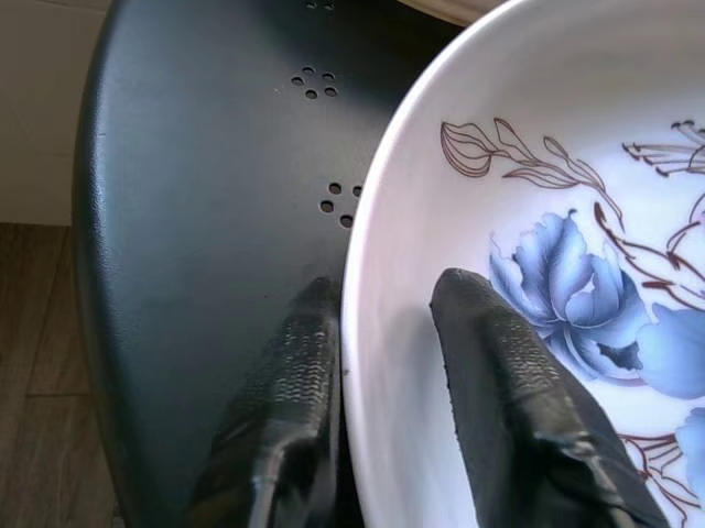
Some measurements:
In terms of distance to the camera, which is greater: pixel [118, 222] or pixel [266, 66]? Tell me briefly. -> Pixel [266, 66] is deeper.
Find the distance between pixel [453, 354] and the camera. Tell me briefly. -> The camera is 83 millimeters from pixel [453, 354].
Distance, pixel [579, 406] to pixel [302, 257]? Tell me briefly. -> Looks like 79 millimeters.
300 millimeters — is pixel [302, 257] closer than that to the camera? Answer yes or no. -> Yes.
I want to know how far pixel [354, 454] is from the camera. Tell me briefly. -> The camera is 75 millimeters from pixel [354, 454].
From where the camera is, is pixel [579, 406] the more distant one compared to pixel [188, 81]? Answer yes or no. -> No.
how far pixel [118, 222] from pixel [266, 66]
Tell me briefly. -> approx 77 millimeters
